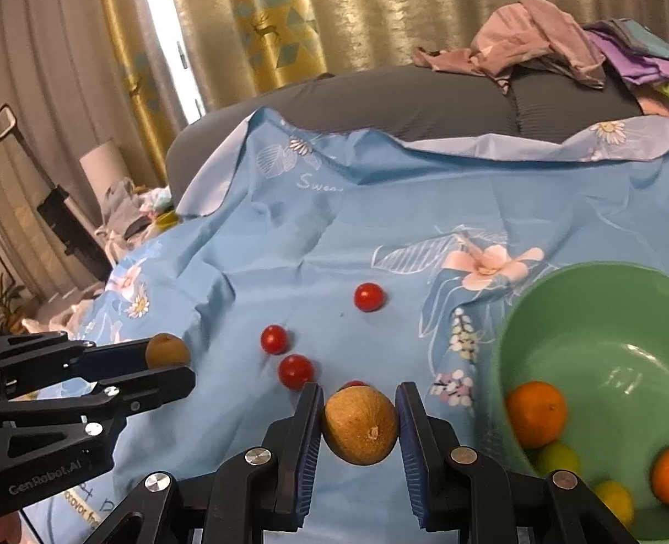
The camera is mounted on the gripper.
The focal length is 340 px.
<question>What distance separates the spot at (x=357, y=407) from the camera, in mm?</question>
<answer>102 mm.</answer>
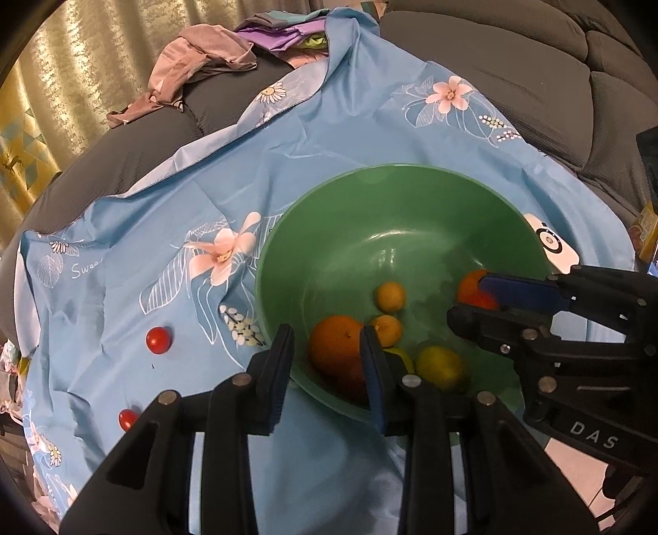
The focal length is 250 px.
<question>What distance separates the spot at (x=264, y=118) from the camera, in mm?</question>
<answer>456 mm.</answer>
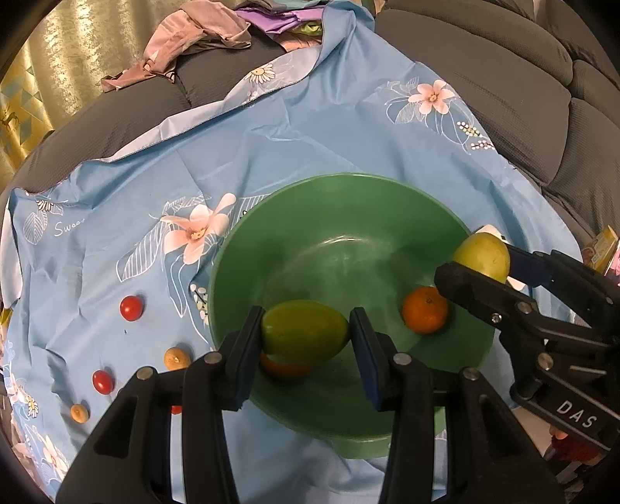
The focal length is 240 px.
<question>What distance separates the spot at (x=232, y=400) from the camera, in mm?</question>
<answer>61 mm.</answer>
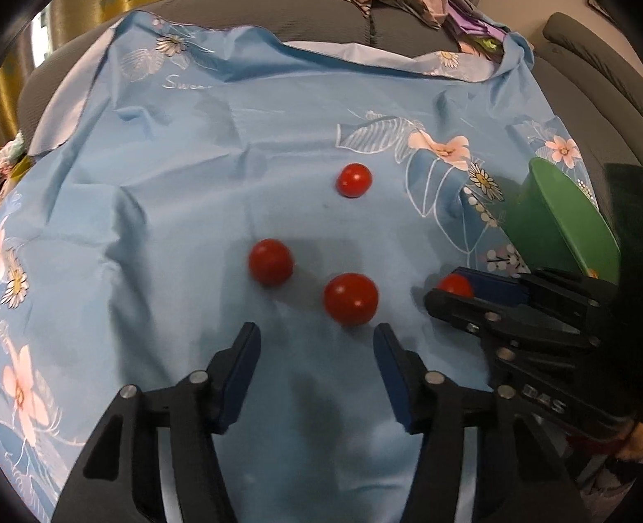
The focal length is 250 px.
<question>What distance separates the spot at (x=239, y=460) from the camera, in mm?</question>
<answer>98 mm.</answer>
